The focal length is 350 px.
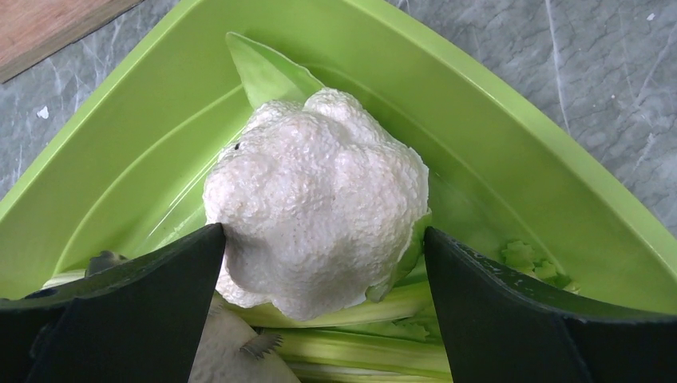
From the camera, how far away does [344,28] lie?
161 millimetres

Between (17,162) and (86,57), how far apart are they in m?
0.11

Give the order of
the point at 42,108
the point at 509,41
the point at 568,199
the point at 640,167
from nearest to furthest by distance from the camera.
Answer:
the point at 568,199 < the point at 640,167 < the point at 509,41 < the point at 42,108

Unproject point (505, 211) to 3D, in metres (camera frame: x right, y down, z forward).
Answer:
(0.090, 0.009, 0.183)

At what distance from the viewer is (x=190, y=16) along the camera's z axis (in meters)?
0.17

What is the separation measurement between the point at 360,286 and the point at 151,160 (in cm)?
15.7

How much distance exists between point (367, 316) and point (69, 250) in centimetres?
19.6

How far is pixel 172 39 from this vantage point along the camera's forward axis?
0.17 m

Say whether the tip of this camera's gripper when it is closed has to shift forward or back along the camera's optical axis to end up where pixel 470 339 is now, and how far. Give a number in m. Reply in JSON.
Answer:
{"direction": "back", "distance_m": 0.052}

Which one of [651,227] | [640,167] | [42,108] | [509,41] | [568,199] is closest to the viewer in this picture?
[651,227]

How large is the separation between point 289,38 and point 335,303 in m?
0.14

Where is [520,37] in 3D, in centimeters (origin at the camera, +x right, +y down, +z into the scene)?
(10.9, -9.3, 20.3)

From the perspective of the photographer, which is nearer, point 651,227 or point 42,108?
point 651,227

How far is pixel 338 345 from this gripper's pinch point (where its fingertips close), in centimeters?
7.1

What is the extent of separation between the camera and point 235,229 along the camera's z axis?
0.447 feet

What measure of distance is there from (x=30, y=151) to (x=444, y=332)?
346 millimetres

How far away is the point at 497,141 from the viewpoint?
5.71 inches

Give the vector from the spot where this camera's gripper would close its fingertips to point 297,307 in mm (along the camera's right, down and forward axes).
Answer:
(-11, 31, -3)

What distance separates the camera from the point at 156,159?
0.22 metres

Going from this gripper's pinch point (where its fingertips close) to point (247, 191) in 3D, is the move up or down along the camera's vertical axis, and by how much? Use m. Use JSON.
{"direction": "up", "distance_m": 0.018}

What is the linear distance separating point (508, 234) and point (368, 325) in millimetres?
91

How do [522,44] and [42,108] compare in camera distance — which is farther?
[42,108]

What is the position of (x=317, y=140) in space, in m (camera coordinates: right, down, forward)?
(-0.008, -0.021, 0.138)

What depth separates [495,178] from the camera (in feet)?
0.56

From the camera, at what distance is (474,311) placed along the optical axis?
9.5 centimetres

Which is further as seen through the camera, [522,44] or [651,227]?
[522,44]

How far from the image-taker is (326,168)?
0.14 meters
